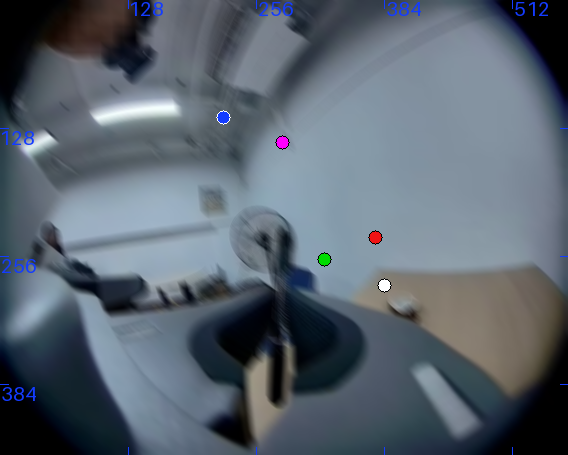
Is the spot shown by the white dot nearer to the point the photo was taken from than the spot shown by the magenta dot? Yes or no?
yes

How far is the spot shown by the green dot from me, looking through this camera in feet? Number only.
4.1

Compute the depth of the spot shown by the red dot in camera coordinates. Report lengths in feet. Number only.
2.7

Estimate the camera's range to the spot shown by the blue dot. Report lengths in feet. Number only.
6.1

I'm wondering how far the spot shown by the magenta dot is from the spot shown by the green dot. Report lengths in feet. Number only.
4.9

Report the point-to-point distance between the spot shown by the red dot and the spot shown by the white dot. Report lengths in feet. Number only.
1.2

